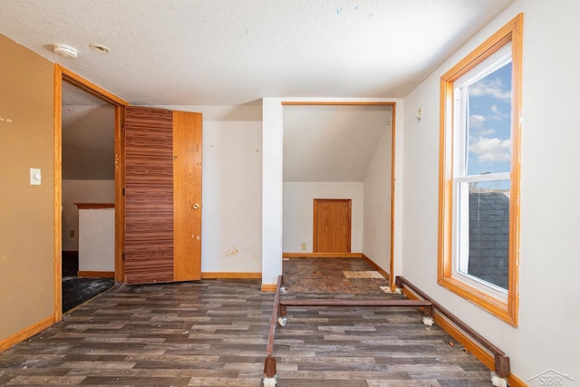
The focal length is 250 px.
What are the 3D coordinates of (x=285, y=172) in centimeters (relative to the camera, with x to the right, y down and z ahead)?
(-7, -35, 414)

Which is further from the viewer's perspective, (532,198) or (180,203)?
(180,203)

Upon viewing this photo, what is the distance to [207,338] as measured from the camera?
1882mm

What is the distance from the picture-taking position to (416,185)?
8.20ft

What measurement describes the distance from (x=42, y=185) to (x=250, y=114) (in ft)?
7.01

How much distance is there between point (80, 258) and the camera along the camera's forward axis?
3.22 meters

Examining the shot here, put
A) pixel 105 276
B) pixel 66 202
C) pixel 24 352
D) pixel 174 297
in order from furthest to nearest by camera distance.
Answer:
pixel 66 202
pixel 105 276
pixel 174 297
pixel 24 352

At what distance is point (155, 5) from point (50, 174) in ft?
5.40

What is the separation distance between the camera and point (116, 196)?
2975 mm

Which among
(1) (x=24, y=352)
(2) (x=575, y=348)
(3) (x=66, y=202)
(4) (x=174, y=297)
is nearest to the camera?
(2) (x=575, y=348)

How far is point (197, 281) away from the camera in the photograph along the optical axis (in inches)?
124

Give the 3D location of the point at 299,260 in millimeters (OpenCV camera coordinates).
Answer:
(156, 1102, 4102)

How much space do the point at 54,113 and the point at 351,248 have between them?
408 cm

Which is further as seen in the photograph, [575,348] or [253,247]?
[253,247]

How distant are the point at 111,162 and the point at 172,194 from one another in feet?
5.45

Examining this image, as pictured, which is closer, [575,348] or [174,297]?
[575,348]

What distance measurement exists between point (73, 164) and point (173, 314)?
320 centimetres

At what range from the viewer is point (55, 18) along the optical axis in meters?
1.55

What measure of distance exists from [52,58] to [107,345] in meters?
2.29

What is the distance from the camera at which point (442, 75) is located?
2066mm

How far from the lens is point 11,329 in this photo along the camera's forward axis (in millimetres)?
1768

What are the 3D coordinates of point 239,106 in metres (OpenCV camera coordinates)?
(-0.62, -1.07, 3.06)

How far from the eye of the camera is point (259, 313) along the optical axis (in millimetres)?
2301
